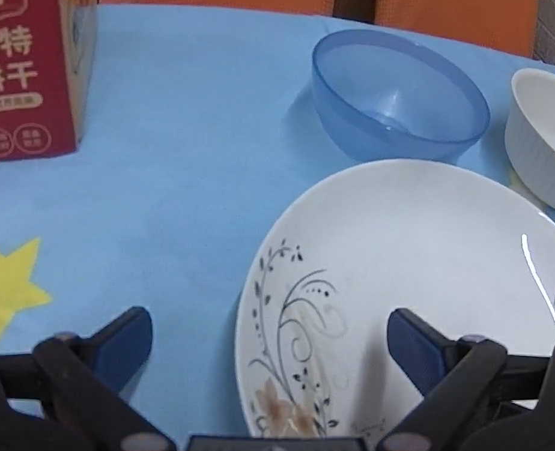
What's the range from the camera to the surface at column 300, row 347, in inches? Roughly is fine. approximately 6 in
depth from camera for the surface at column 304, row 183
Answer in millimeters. approximately 218 mm
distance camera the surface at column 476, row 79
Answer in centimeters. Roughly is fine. approximately 32 cm
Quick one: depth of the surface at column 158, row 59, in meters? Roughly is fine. approximately 0.26 m
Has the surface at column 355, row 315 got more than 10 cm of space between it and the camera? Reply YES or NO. YES
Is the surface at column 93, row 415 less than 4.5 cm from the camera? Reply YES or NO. NO
